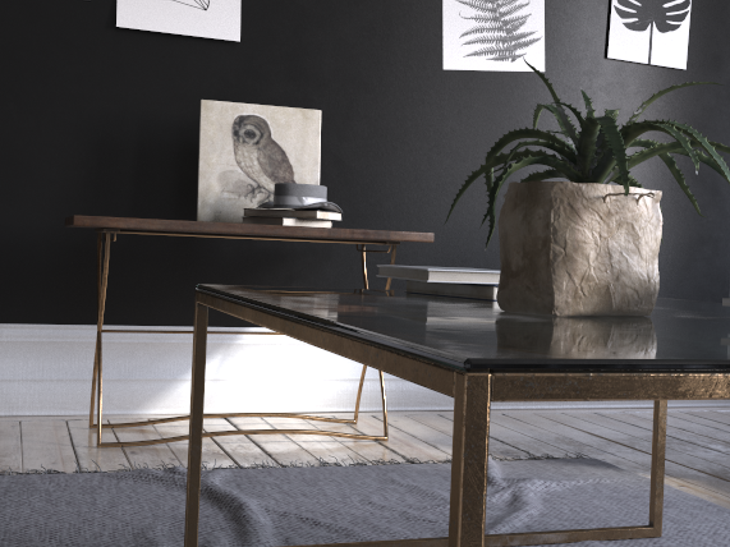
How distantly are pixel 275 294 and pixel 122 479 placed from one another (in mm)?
1341

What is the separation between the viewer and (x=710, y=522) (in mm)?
2776

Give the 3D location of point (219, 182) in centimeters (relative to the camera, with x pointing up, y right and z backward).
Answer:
(33, -51, -409)

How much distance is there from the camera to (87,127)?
14.0 ft

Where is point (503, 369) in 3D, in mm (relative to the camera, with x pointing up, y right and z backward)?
(-79, 114, -928)

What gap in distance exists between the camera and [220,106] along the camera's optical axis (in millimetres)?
4101

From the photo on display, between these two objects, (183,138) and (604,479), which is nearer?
(604,479)

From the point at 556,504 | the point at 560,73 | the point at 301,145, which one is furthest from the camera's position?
the point at 560,73

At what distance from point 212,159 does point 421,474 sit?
1.46m

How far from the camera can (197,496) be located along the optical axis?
2.29m

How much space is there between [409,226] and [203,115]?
3.28 feet

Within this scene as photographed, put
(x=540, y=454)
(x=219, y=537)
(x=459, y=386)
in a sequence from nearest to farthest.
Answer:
(x=459, y=386) → (x=219, y=537) → (x=540, y=454)

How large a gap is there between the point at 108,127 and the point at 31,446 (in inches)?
50.0

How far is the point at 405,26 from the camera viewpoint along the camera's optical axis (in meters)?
4.60

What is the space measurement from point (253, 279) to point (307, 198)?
0.72 meters

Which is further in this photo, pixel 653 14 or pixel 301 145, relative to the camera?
pixel 653 14

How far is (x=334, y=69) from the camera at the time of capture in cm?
451

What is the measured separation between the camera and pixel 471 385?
36.2 inches

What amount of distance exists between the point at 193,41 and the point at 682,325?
10.5ft

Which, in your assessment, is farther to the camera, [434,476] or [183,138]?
[183,138]

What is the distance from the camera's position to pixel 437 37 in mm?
4636

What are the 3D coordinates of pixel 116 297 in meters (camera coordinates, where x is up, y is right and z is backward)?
(-0.09, -0.91, -4.31)

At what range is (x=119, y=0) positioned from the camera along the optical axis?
4.26 meters
